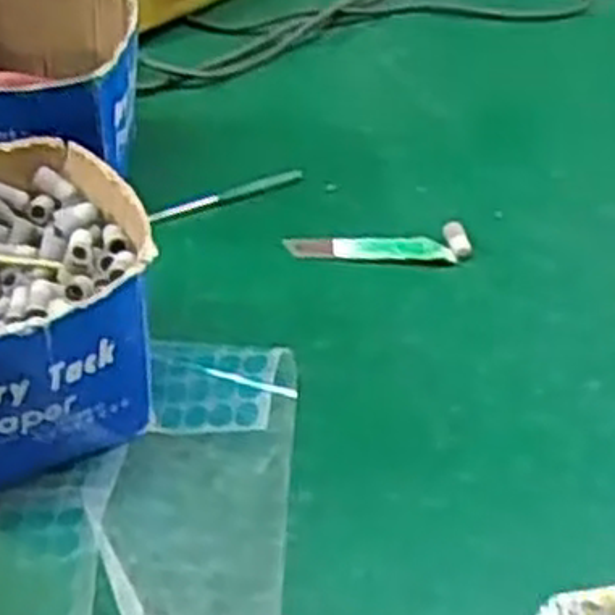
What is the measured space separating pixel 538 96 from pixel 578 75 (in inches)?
2.07

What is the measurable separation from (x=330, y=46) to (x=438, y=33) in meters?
0.098

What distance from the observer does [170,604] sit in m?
0.566

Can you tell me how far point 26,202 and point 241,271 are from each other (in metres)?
0.155

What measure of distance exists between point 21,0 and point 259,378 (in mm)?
336

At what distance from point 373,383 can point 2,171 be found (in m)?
0.246

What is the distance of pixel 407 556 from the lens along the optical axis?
0.597 metres

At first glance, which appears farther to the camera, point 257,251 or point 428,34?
point 428,34

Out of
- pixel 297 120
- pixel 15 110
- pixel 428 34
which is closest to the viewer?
pixel 15 110

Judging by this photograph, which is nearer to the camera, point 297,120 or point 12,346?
point 12,346

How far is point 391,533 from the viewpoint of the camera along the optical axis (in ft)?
1.990

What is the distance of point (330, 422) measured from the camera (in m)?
0.662

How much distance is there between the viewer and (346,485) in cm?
62.8

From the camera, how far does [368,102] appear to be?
90.0 centimetres

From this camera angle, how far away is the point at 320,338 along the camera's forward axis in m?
0.707

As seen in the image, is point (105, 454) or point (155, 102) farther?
point (155, 102)

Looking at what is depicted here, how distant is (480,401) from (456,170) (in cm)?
21.0

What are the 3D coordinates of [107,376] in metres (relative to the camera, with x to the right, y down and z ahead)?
(-0.102, 0.036, 0.590)

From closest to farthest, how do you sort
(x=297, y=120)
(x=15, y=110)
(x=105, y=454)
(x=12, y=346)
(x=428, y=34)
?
(x=12, y=346) < (x=105, y=454) < (x=15, y=110) < (x=297, y=120) < (x=428, y=34)

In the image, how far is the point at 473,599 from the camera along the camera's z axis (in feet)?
1.904

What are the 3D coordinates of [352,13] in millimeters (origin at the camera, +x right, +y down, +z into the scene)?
(39, -249, 981)

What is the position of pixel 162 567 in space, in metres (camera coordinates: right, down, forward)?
(-0.072, 0.129, 0.582)

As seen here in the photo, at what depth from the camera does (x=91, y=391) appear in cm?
58.9
